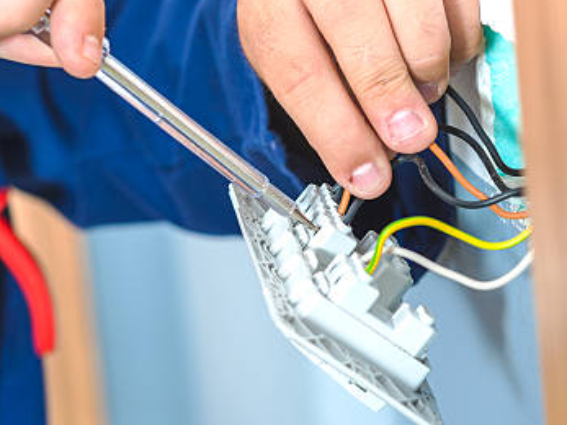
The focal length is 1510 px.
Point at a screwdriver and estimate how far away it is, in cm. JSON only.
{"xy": [188, 131], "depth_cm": 60.1}
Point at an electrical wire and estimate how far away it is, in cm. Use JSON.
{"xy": [441, 229], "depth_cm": 56.3}
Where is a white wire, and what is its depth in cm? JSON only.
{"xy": [463, 277], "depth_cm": 56.5}
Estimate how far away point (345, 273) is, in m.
0.532
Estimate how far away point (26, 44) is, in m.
0.603
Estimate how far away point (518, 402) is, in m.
0.551
